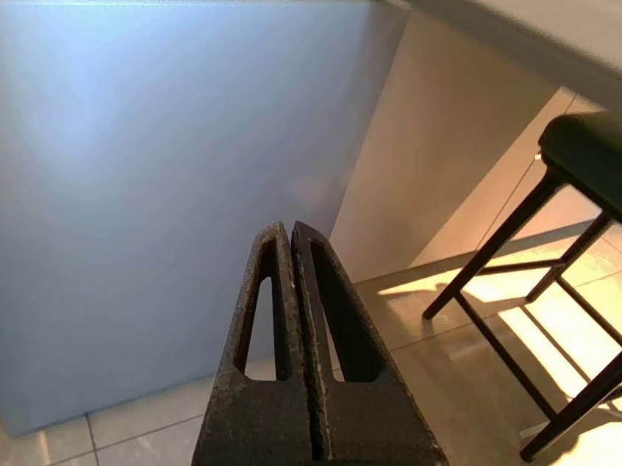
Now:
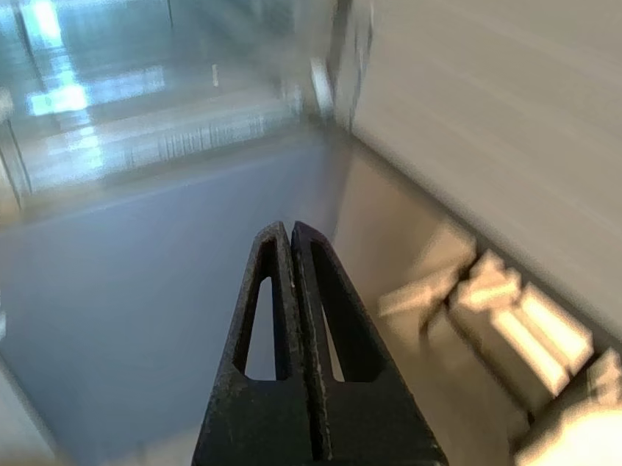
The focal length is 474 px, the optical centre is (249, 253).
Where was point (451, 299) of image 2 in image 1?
[460, 286]
